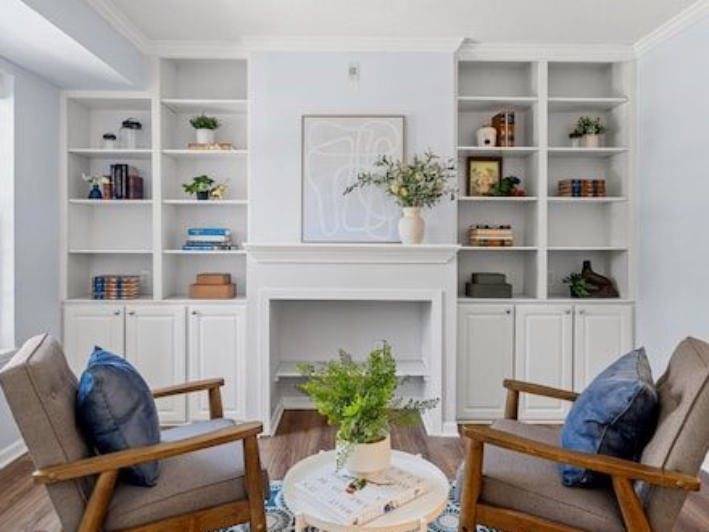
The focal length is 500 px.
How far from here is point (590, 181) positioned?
12.0 ft

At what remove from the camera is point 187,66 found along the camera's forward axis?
384 centimetres

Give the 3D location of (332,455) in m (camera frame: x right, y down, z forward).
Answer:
(-0.08, 0.73, 1.97)

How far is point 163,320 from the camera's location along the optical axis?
3.47 m

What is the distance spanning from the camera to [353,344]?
385 cm

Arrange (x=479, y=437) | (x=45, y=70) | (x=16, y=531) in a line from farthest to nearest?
(x=45, y=70)
(x=16, y=531)
(x=479, y=437)

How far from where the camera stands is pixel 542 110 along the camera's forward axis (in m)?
3.56

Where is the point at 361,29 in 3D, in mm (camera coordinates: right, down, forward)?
(46, -1533, 3231)

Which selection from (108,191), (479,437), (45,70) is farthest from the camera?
(108,191)

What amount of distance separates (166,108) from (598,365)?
359cm

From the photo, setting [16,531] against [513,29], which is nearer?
[16,531]

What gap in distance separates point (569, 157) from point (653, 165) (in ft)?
1.99

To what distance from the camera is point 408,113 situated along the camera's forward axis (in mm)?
3435

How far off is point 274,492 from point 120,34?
2.87 m

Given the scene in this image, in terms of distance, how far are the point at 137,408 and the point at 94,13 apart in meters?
2.30

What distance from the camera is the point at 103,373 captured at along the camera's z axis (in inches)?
68.3

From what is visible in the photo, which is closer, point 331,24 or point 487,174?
point 331,24

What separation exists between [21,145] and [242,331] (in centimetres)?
178

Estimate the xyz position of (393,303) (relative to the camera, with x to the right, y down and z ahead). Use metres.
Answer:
(0.30, 0.28, 3.81)

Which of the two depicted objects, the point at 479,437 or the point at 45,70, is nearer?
the point at 479,437

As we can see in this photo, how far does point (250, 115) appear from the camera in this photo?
135 inches

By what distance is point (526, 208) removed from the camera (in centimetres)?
388

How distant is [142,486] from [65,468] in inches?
11.6
